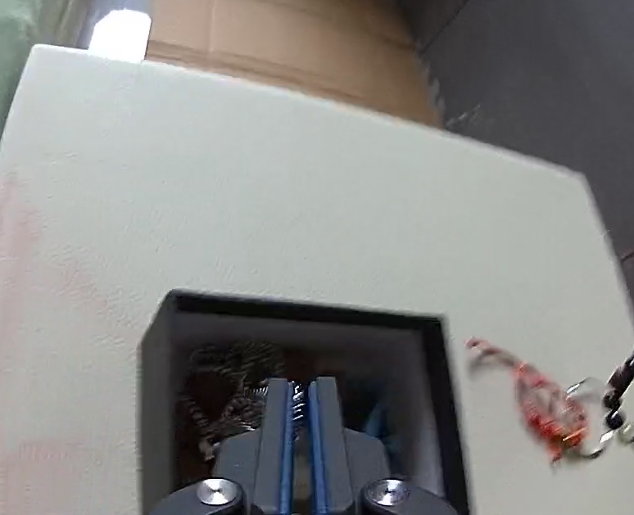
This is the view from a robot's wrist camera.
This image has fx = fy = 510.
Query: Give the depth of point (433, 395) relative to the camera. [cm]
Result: ~17.7 cm
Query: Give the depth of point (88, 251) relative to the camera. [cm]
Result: ~19.0 cm
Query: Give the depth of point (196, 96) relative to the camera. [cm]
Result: ~25.3 cm
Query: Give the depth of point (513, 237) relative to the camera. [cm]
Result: ~32.2 cm
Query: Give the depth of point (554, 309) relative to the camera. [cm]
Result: ~31.1 cm
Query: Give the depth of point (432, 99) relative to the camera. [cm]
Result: ~116.1 cm
